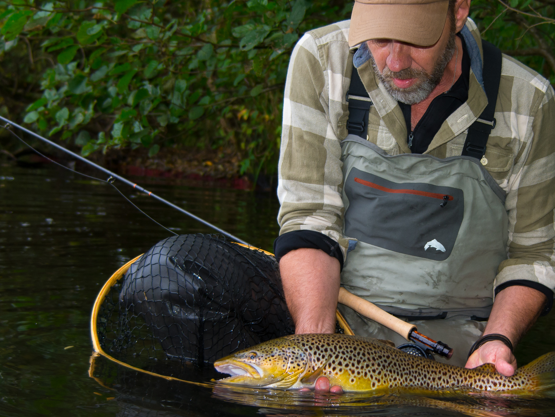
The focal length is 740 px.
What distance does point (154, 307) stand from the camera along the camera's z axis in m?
3.08

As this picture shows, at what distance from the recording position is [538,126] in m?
3.19

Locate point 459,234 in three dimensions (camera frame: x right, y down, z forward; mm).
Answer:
(771, 110, 3101)

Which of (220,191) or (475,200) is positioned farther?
(220,191)

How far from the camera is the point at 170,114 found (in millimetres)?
6518

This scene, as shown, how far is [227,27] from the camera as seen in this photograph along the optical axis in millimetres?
6056

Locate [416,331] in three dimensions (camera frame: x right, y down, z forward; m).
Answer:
(0.56, 0.49, 2.96)

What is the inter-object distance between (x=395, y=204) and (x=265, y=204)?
783 cm

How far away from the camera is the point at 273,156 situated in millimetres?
13275

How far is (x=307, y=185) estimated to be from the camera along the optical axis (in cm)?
312

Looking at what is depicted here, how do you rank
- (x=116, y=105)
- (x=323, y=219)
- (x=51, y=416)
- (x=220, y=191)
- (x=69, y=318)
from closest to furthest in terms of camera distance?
(x=51, y=416)
(x=323, y=219)
(x=69, y=318)
(x=116, y=105)
(x=220, y=191)

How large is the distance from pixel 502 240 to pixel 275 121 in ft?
29.7

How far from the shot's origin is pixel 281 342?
8.83 feet

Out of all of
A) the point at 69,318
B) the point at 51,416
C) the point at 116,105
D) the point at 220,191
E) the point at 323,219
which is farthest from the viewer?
the point at 220,191

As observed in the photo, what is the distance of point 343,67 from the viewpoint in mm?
3209

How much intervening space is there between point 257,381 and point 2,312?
1.91 m

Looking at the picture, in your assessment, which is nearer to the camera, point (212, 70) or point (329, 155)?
point (329, 155)

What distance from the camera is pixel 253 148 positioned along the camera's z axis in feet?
45.5

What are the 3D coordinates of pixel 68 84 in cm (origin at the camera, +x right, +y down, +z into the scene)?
(-163, -97, 585)

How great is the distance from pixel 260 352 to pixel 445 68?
1479 mm

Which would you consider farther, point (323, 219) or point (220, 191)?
point (220, 191)

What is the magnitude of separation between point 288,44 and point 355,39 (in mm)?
2779

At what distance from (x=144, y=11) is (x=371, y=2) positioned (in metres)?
3.29
